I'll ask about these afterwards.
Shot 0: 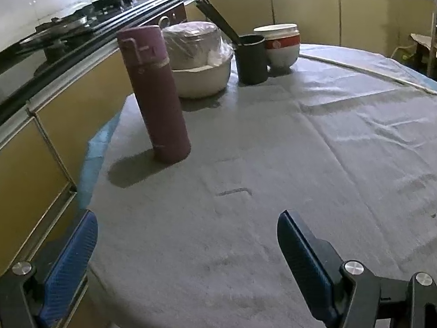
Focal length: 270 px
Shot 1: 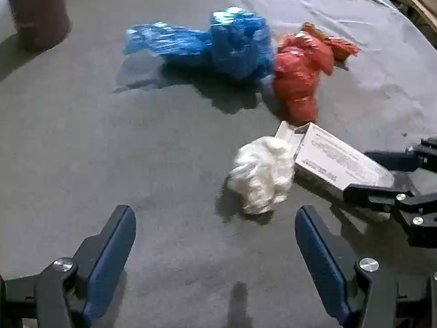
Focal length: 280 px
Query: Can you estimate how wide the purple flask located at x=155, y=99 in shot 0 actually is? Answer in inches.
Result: The physical width of the purple flask located at x=155, y=99 in shot 0 comes out to 2.3 inches.
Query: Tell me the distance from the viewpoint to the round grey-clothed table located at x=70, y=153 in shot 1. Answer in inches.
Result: The estimated depth of the round grey-clothed table located at x=70, y=153 in shot 1 from the camera is 7.4 inches.
